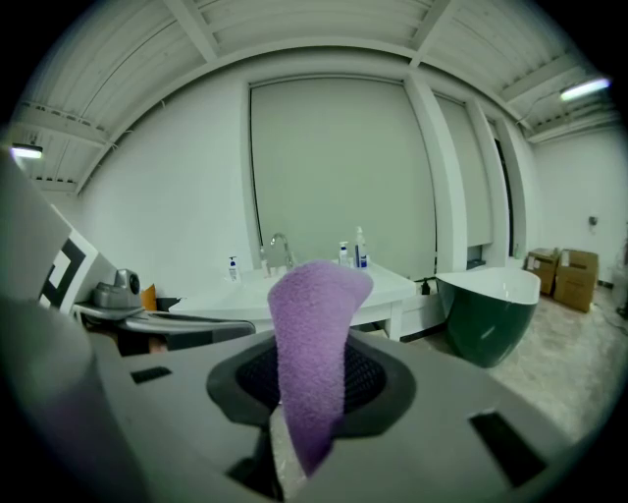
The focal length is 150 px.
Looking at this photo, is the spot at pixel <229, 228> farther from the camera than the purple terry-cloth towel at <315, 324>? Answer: yes
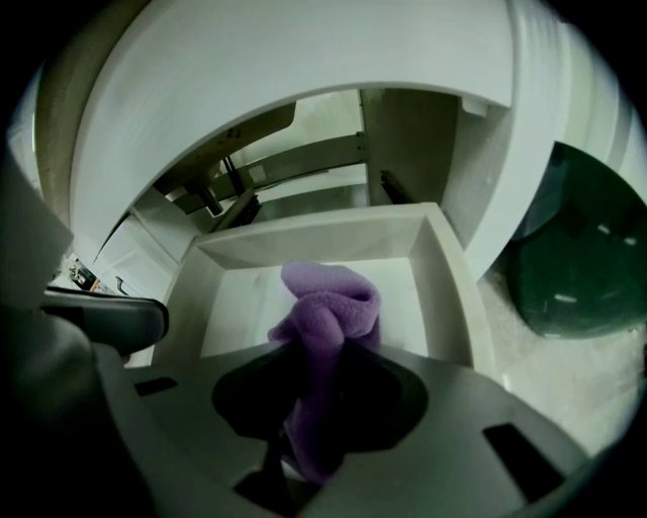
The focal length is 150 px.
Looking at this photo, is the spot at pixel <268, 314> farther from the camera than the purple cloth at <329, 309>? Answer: yes
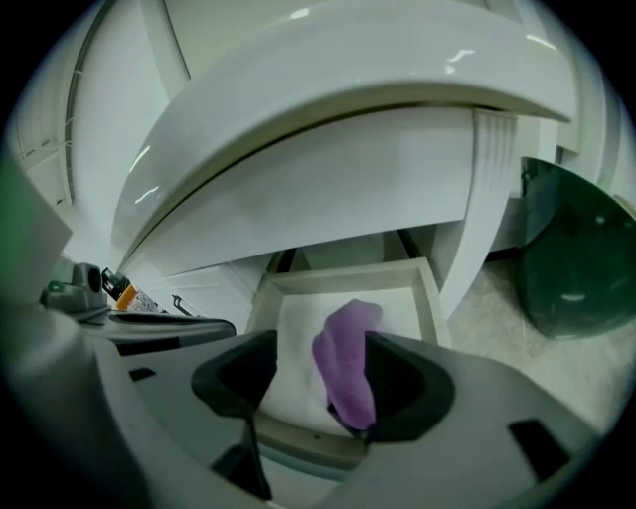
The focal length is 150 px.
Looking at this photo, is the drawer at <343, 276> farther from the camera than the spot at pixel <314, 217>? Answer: yes
